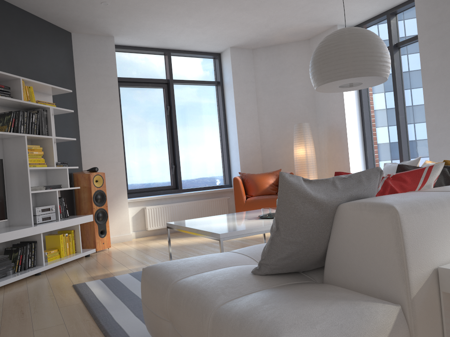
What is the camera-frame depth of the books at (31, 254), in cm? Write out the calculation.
Edges: (30, 241), (31, 267)
True size across the view: about 27.2 cm
Size in the image = sqrt((31 - 30)^2 + (267 - 241)^2) = 26 px
Focal length: about 390 px
Distance = focal length * true size / size in the image = 390 * 27.2 / 26 = 408.0 cm
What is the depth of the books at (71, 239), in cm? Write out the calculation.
Edges: (69, 230), (69, 254)
True size across the view: about 28.6 cm
Size in the image = 254 - 230 = 24 px
Distance = focal length * true size / size in the image = 390 * 28.6 / 24 = 464.8 cm
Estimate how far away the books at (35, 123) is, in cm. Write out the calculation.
Edges: (41, 108), (41, 135)
True size across the view: about 30.2 cm
Size in the image = 135 - 108 = 27 px
Distance = focal length * true size / size in the image = 390 * 30.2 / 27 = 436.2 cm
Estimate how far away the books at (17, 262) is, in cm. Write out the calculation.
Edges: (16, 247), (14, 272)
True size across the view: about 25.5 cm
Size in the image = sqrt((16 - 14)^2 + (272 - 247)^2) = 25 px
Distance = focal length * true size / size in the image = 390 * 25.5 / 25 = 397.8 cm
